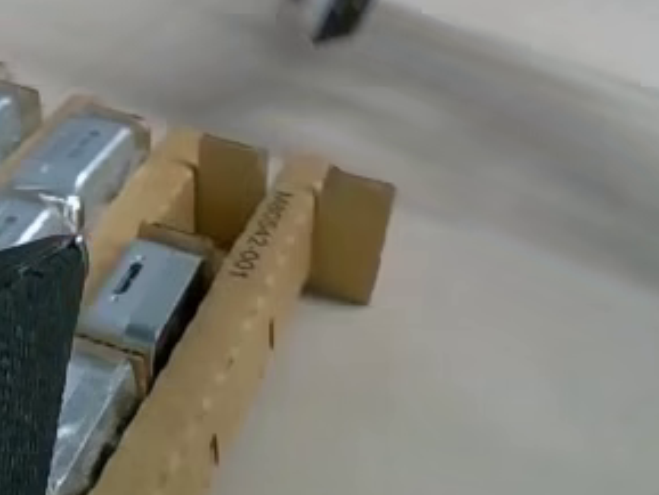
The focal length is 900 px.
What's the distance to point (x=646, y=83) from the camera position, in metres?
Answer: about 0.443 metres
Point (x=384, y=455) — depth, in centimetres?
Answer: about 26.9 centimetres
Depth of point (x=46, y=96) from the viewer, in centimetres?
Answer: about 38.9 centimetres
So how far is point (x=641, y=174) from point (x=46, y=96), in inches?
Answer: about 10.2 inches
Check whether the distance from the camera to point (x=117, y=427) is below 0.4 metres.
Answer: yes
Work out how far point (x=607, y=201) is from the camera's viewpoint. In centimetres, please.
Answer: about 36.9 centimetres
